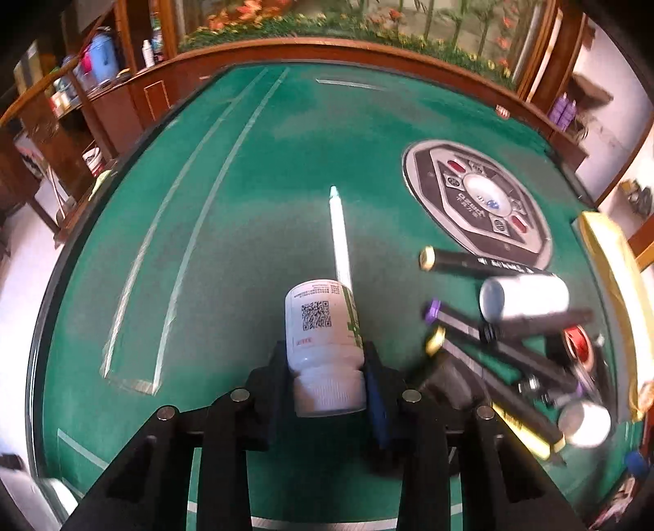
**Question:** Between the white pill bottle located at [319, 318] and the white pen located at [339, 233], what's the distance?
**Answer:** around 8.1 centimetres

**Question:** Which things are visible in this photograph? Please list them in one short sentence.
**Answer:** A white bottle, a white pen-like stick, assorted markers, a round control panel, a green table and a black gripper are visible.

**Question:** Which is nearest the camera out of point [269, 489] and the white pen located at [339, 233]?
**Answer:** point [269, 489]

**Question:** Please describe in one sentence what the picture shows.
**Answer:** The picture shows a black gripper positioned around a white bottle on a green table, with a cluster of markers and other small items to the right.

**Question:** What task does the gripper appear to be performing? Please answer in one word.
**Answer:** Grasping

**Question:** Of the white pill bottle located at [319, 318] and the green felt table located at [245, 204], which lies nearer to the camera?
**Answer:** the white pill bottle

